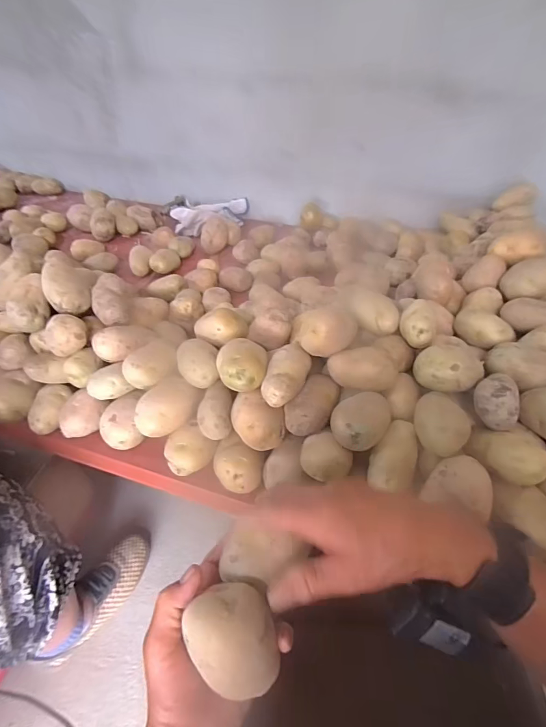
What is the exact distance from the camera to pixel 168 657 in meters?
0.236

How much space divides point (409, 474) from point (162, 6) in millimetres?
1024

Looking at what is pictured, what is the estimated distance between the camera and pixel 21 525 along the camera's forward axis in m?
0.420

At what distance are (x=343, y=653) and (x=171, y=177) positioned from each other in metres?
1.115

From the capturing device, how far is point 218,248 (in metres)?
0.903

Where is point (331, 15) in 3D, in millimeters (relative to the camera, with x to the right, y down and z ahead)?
(115, -667, 790)

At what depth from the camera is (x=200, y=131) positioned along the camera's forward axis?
38.98 inches

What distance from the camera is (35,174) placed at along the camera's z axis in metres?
1.197

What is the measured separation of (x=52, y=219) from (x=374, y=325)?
87.6 centimetres

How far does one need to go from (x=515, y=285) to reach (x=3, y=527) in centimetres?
68.6

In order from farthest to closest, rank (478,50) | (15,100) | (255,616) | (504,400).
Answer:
(15,100) > (478,50) > (504,400) > (255,616)

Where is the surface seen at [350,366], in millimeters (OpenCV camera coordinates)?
(83, 5, 410)

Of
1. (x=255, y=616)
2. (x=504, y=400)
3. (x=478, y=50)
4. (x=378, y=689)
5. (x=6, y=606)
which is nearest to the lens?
(x=255, y=616)

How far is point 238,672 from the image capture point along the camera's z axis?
0.739ft

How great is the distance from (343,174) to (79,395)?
2.598 ft

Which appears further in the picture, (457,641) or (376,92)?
(376,92)

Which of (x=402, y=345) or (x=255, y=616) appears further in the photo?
(x=402, y=345)

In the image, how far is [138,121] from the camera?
1001 mm

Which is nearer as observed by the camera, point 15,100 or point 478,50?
point 478,50

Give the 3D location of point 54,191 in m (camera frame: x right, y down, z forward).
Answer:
(-0.619, -0.482, 1.159)

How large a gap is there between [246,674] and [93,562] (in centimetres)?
63.8

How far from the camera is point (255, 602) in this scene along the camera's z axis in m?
0.244

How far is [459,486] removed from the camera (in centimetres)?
33.9
